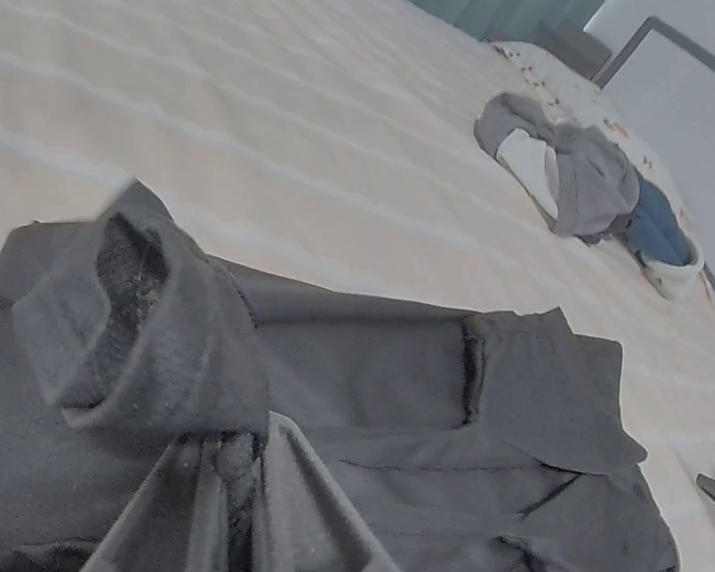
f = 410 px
<question>Less than 0.6 m from the camera: is that where the spot at (336, 176) is? Yes or no?</question>
<answer>yes</answer>
<question>What's the z-distance of the spot at (470, 227) from the camera?</question>
<answer>about 0.385 m</answer>
<question>Does the spot at (587, 56) appear deeper in the image than the spot at (300, 224)? Yes or no?</question>
<answer>yes</answer>
<question>depth of the spot at (269, 287)</question>
<answer>about 0.202 m</answer>
<question>Give me the direct distance from the spot at (269, 287) to the spot at (470, 227).</question>
<answer>about 0.241 m</answer>
<question>Measure the straight-line distance from the spot at (476, 183) to the spot at (336, 176).</question>
<answer>about 0.205 m</answer>
